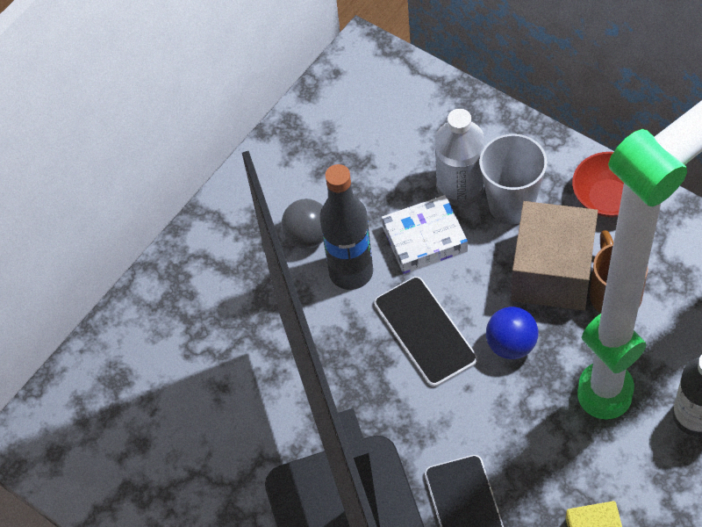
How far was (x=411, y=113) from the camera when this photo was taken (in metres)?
2.177

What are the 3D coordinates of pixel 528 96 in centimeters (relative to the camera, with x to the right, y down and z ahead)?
(28.1, -26.4, 242.3)

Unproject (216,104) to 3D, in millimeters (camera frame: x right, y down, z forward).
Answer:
(-189, -222, 2152)

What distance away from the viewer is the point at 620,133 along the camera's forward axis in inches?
92.18

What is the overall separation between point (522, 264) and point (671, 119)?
0.436 m

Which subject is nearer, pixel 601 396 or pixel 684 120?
pixel 684 120

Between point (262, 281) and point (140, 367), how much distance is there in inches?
7.84

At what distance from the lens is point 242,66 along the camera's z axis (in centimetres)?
216.0

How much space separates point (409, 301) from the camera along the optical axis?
2.014 m

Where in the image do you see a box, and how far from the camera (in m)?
(554, 255), 1.950 m

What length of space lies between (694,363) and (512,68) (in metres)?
0.728

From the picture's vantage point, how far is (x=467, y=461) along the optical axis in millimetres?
1895

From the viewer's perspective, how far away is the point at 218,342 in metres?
2.013

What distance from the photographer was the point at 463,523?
185.5 cm

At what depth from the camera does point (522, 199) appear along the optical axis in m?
2.006

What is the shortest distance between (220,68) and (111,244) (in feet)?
0.936

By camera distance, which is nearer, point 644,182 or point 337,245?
point 644,182

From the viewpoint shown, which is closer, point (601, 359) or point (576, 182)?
point (601, 359)
